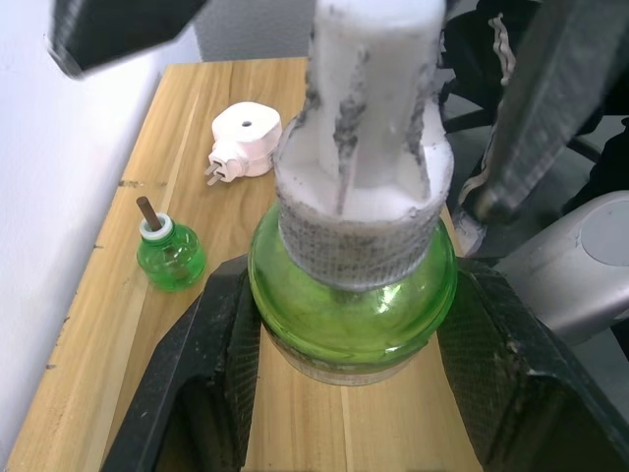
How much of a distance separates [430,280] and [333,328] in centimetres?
1.9

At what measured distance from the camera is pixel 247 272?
7.7cm

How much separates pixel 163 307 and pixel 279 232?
0.791 ft

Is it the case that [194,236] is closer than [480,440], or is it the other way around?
[480,440]

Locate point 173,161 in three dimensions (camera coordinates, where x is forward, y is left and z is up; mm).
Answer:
(388, 140, 73)

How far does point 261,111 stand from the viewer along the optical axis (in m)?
0.346

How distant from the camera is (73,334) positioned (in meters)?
0.273

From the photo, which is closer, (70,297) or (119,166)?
(70,297)

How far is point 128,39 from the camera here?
76 mm

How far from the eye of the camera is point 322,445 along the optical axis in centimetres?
22.0

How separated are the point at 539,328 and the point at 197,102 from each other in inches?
18.10

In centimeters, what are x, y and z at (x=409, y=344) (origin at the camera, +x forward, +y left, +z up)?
(6.8, -1.7, -2.0)

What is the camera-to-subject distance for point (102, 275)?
11.98 inches

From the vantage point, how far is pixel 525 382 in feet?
0.185

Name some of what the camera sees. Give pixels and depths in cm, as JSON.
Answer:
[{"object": "old liquid bottle", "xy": [172, 254], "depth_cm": 25.5}, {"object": "mosquito repellent heater", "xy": [244, 141], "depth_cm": 32.8}]

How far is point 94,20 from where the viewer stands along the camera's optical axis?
6.9 cm

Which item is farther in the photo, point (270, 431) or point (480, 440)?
point (270, 431)

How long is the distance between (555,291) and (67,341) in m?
0.386
